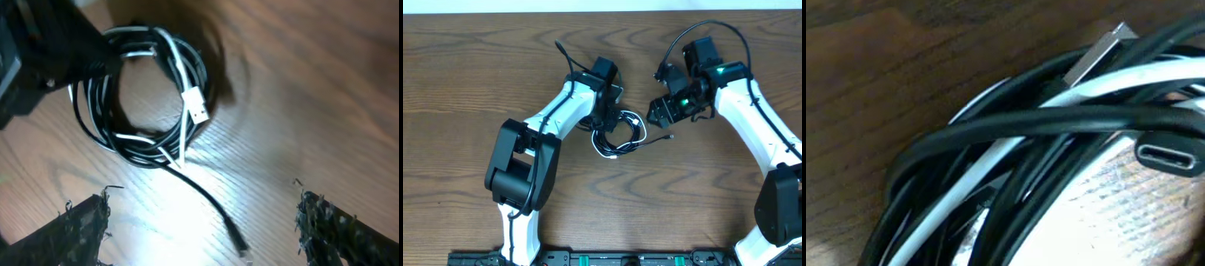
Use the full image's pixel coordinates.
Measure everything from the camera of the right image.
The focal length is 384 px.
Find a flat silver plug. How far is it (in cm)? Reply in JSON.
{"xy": [1097, 53], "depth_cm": 8.1}
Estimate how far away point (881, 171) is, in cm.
9.9
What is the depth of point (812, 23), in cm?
8.4
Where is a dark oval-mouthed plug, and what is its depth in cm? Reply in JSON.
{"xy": [1176, 153], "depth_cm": 7.6}
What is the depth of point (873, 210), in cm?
10.2
